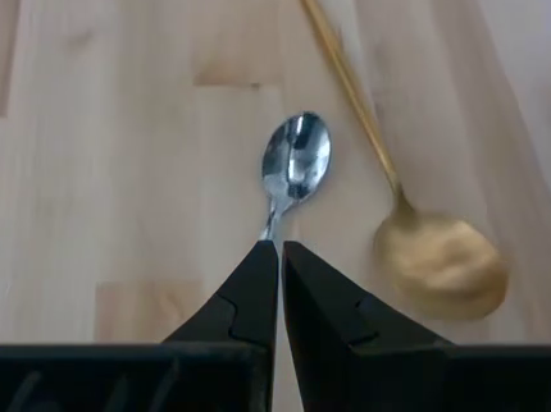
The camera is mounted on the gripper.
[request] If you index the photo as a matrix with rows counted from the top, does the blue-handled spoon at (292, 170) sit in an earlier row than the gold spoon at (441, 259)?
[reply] Yes.
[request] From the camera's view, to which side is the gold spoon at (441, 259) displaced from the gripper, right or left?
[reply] Right.
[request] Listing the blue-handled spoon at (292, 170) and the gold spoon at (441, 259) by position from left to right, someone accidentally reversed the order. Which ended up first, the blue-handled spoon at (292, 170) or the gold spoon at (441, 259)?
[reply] The gold spoon.
